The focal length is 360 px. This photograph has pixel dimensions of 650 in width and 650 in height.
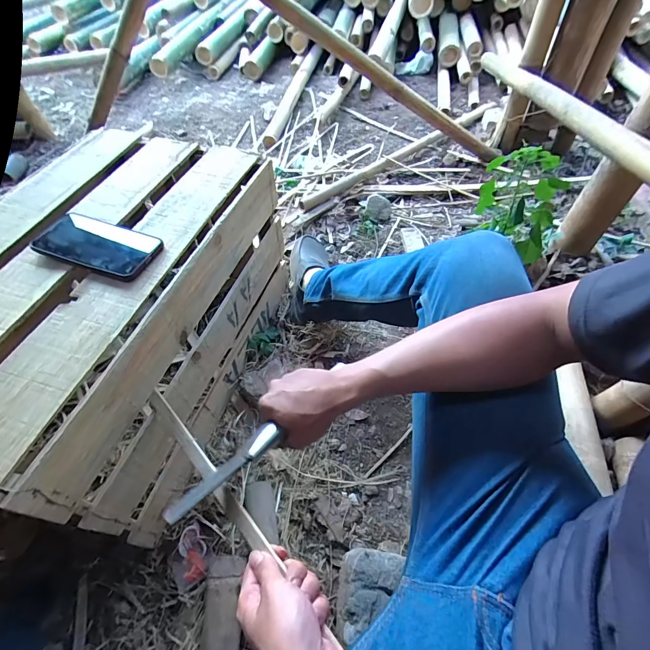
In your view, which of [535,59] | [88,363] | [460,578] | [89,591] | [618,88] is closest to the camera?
[460,578]

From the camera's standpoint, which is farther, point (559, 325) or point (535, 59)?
point (535, 59)

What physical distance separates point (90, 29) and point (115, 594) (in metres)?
2.76

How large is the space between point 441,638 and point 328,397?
9.00 inches

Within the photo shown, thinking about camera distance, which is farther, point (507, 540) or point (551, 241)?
point (551, 241)

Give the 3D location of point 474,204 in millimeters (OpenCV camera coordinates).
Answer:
(453, -364, 1084)

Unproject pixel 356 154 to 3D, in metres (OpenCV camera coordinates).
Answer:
(0.113, -0.625, 1.309)

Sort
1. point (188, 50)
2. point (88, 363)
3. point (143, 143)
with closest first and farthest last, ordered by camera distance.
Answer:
point (88, 363) → point (143, 143) → point (188, 50)

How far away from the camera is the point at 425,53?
153.5cm

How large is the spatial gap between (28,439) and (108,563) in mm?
366

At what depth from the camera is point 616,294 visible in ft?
0.92

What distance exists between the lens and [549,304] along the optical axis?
349 millimetres

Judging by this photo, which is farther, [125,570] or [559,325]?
[125,570]

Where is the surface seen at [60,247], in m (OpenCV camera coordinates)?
(-0.341, -0.100, 0.462)

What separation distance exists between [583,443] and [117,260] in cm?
73.4

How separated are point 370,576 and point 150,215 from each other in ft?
1.93

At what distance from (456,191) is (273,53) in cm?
149.8

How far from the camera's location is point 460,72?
148.3cm

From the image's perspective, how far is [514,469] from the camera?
0.36 m

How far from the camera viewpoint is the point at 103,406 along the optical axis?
15.26 inches

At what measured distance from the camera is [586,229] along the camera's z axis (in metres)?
0.88

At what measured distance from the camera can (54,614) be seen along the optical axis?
20.98 inches

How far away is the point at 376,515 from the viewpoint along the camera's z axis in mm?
604
